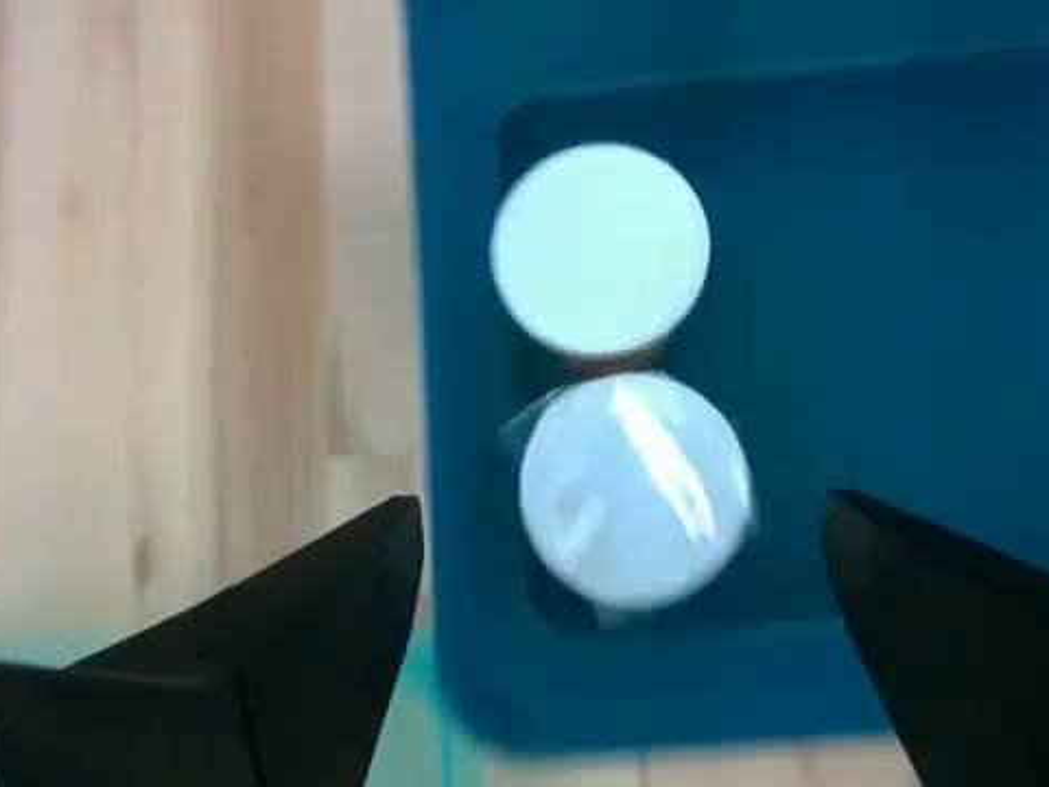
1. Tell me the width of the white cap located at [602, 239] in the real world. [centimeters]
4.5 centimeters
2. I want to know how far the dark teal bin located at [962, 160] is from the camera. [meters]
0.215 meters
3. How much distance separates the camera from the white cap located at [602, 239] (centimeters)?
14.7 centimeters
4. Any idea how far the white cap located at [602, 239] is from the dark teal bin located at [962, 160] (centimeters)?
13.9 centimeters
